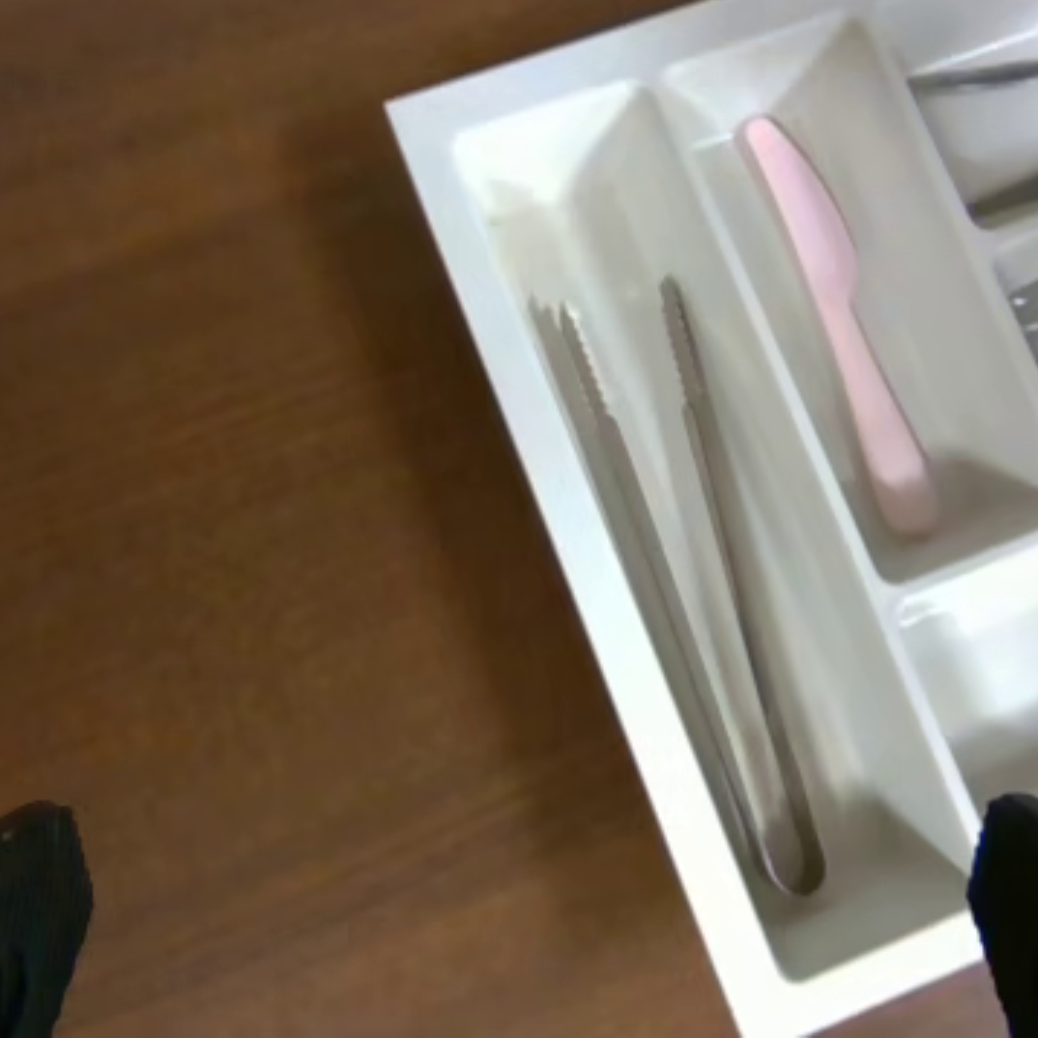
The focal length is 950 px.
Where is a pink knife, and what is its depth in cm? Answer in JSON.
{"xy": [807, 207], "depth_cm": 37.2}
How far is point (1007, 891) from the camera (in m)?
0.090
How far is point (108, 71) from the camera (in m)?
0.380
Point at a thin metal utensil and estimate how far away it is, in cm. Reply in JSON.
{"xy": [761, 781], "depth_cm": 34.1}
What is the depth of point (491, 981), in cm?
33.4
